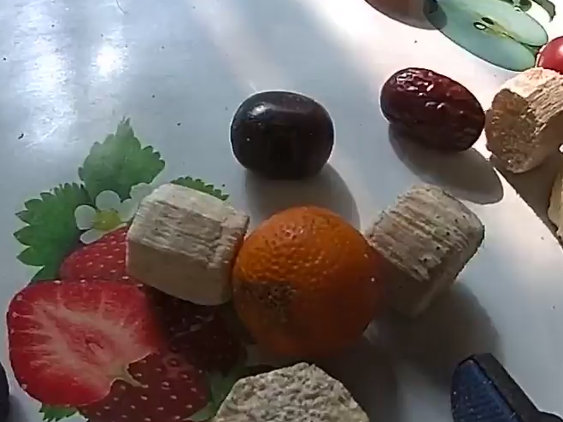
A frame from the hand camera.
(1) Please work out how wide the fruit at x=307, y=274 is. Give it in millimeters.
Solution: approx. 30 mm
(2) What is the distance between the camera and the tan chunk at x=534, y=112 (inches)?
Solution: approx. 5.1 in
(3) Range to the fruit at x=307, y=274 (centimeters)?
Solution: approx. 9.8 cm
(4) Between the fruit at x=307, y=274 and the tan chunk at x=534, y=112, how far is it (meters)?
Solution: approx. 0.088 m
